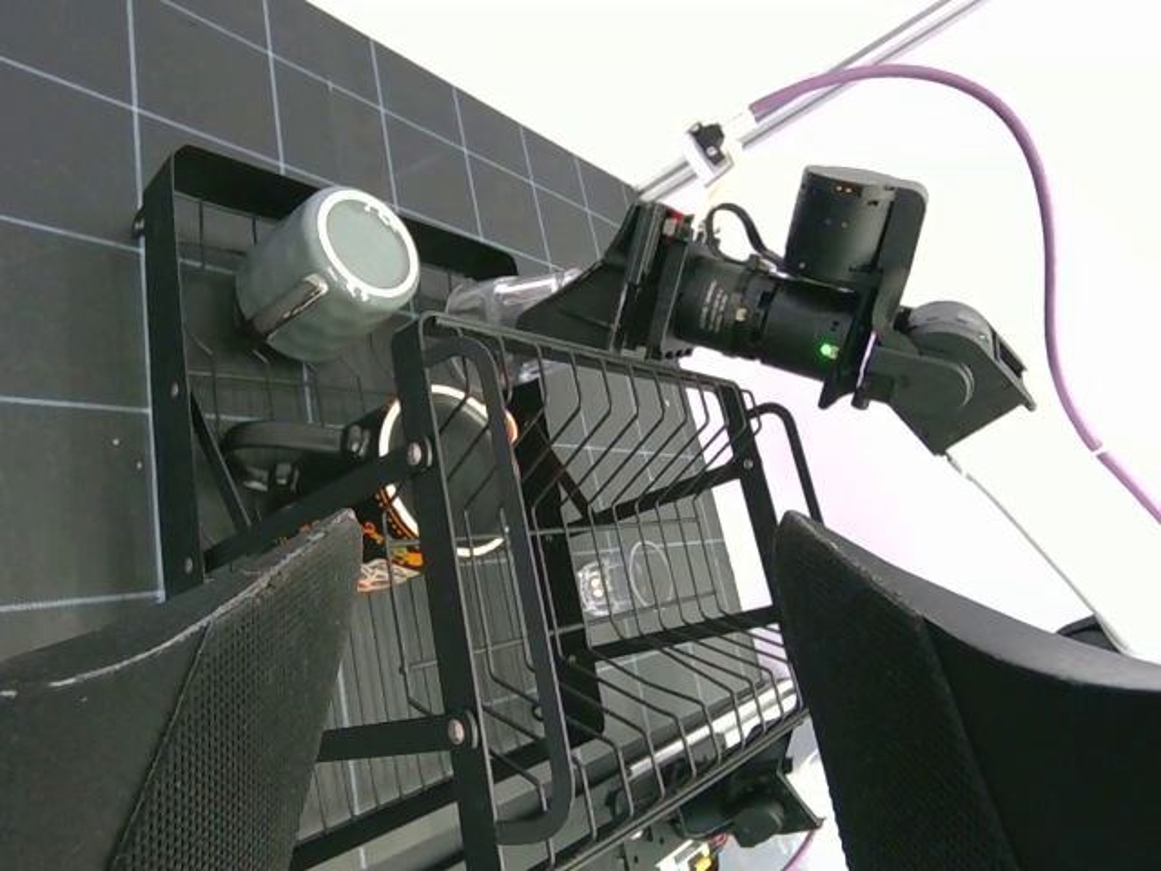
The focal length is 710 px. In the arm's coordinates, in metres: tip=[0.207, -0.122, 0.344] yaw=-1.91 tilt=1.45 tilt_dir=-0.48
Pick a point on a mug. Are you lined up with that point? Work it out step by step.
Mug: pixel (323, 452)
Where the gripper would land if it went straight down: (59, 703)
Error right in the picture: about 0.063 m
Error up in the picture: about 0.129 m
Picture right, in the arm's axes = (cos(yaw), sin(yaw)) = (cos(-1.91), sin(-1.91)) = (-0.333, -0.943)
Picture up, in the arm's axes = (-sin(yaw), cos(yaw)) = (0.943, -0.333)
Move = error right * picture right + error up * picture up = 0.063 * (-0.333, -0.943) + 0.129 * (0.943, -0.333) = (0.101, -0.102) m
Goal = tip + move = (0.207, -0.122) + (0.101, -0.102) = (0.308, -0.224) m
Length of the move = sqrt(0.101^2 + (-0.102)^2) = 0.144 m
Lined up (within 0.02 m)? 0.144 >= 0.02, so no
